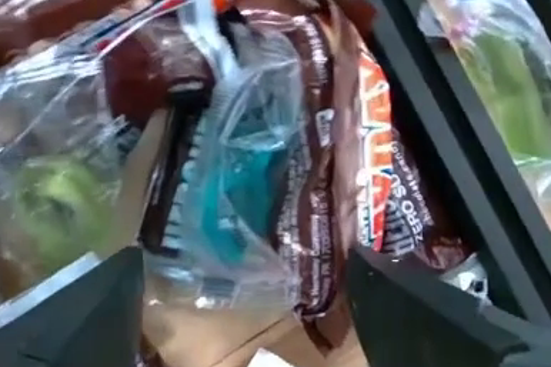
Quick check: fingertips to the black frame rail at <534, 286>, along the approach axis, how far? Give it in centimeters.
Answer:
1.7 centimeters
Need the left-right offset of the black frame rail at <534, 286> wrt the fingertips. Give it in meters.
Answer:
0.083 meters to the right
